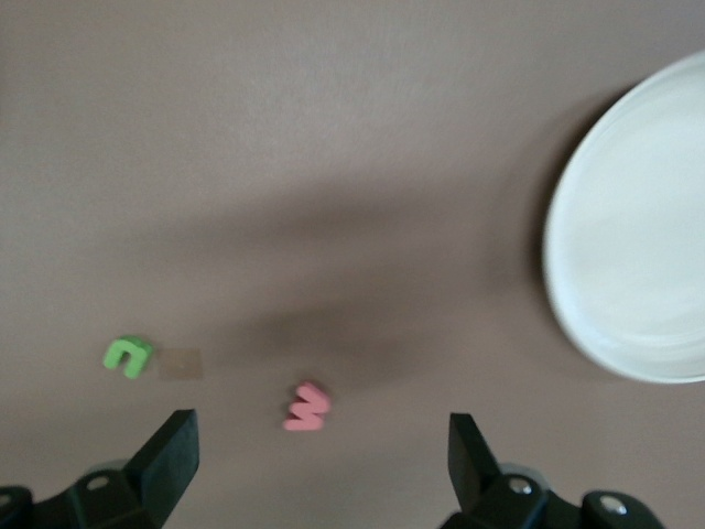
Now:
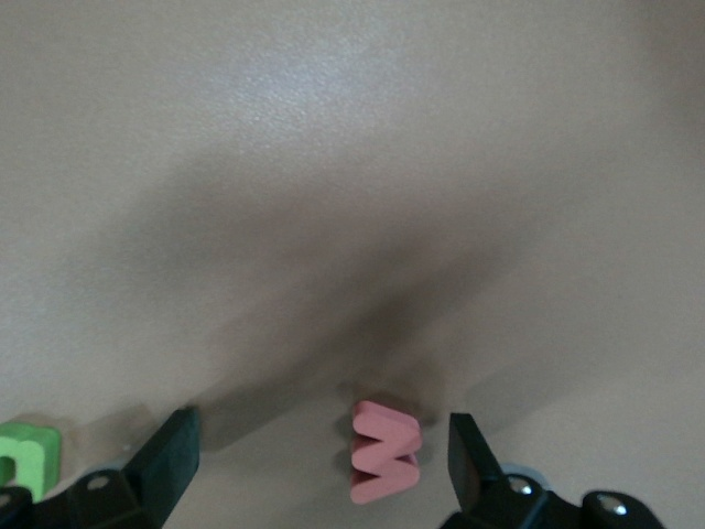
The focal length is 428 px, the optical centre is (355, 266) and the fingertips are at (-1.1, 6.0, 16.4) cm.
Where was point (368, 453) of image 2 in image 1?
[300, 407]
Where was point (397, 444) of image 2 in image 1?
[315, 406]
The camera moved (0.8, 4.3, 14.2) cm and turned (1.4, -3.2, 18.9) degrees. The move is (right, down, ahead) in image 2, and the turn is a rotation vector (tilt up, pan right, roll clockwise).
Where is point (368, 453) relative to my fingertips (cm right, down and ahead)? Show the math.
Match in image 1: (300, 407)
Lens distortion: small
Corrected for the turn = (300, 407) rotated by (-1.4, 3.2, -18.9) degrees = (374, 425)
Shift in y = 425 − 453 = -28 px
Pixels from centre = 425 − 266 = 159 px
Depth = (focal length × move down − pixels from centre × move ahead) / shift = (428 × 4.3 − 159 × 14.2) / (-28) = (1840.4 − 2257.8) / (-28) = -417.4 / (-28) = 14.9 cm
Right of the camera = (x − centre x) × depth / focal length = (368 − 355) × 14.9 / 428 = 0.5 cm
Down from the camera = (y − centre y) × depth / focal length = (453 − 266) × 14.9 / 428 = 6.5 cm
Offset = (right, down, depth) − fingertips = (0.5, 6.5, 14.9) − (-1.1, 6.0, 16.4) = (1.6, 0.5, -1.5) cm
Is that point where the fingertips would close? yes
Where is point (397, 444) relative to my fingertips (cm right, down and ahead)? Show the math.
Match in image 1: (315, 406)
Lens distortion: small, but the shift is too small to rely on once the turn is undone
Depth ≈ 14.6 cm
Right of the camera = (x − centre x) × depth / focal length = (397 − 355) × 14.6 / 428 = 1.4 cm
Down from the camera = (y − centre y) × depth / focal length = (444 − 266) × 14.6 / 428 = 6.1 cm
Offset = (right, down, depth) − fingertips = (1.4, 6.1, 14.6) − (-1.1, 6.0, 16.4) = (2.5, 0.1, -1.8) cm
Is that point where the fingertips would close? maybe
